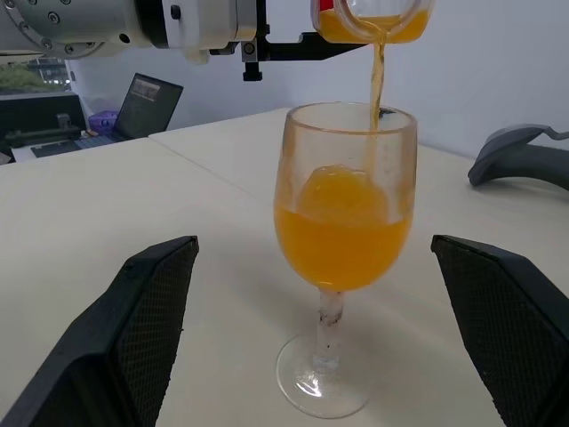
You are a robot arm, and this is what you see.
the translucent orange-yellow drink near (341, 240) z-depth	6.0 inches.
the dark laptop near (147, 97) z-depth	36.7 inches.
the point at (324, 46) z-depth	8.4 inches.
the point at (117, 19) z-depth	7.3 inches.
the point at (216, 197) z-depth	18.2 inches.
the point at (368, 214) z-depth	5.9 inches.
